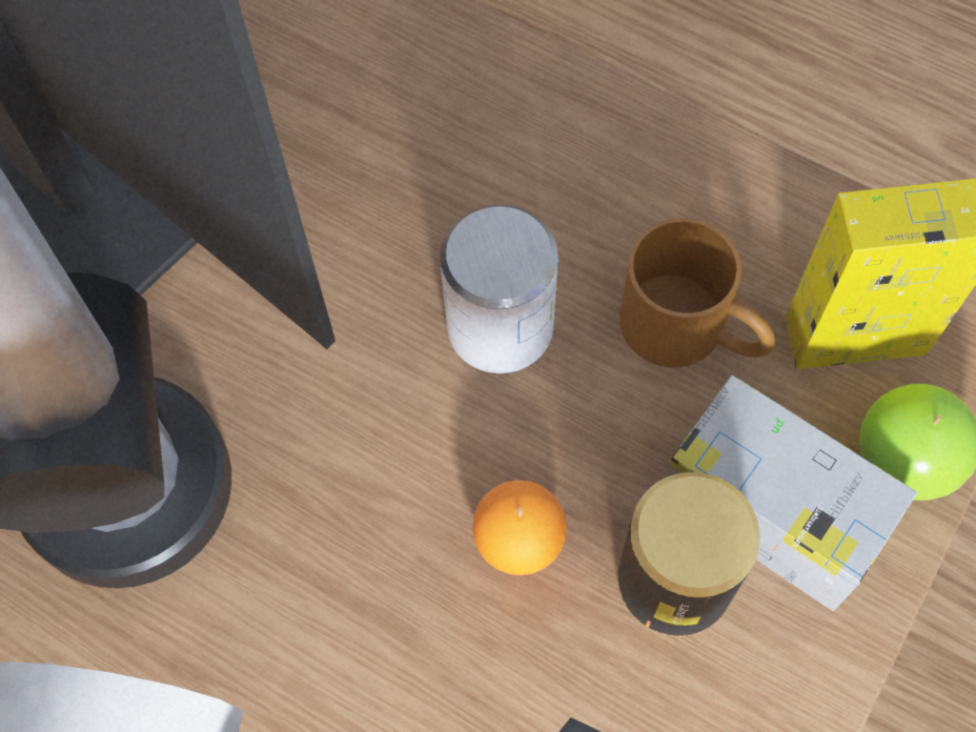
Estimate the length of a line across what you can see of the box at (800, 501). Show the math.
Real size ≈ 13.1 cm
Edge pixels: (692, 430), (878, 553)
Size in the image = √((878 - 692)² + (553 - 430)²) = 223 px
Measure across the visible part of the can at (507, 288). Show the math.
Real size ≈ 7.0 cm
Edge pixels: (443, 288), (555, 288)
Size in the image = 555 - 443 = 112 px
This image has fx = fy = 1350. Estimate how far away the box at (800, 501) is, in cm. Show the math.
Depth = focal length × real size / size in the image = 1350 × 13.1 / 223 = 79.3 cm
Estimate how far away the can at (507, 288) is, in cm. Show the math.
Depth = focal length × real size / size in the image = 1350 × 7.0 / 112 = 84.4 cm
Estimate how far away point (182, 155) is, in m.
0.747
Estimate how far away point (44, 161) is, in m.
0.917
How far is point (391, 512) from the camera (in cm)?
89.5
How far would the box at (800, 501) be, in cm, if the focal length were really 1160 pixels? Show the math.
Depth = focal length × real size / size in the image = 1160 × 13.1 / 223 = 68.1 cm
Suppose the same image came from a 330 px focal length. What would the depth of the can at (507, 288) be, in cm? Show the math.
Depth = focal length × real size / size in the image = 330 × 7.0 / 112 = 20.6 cm
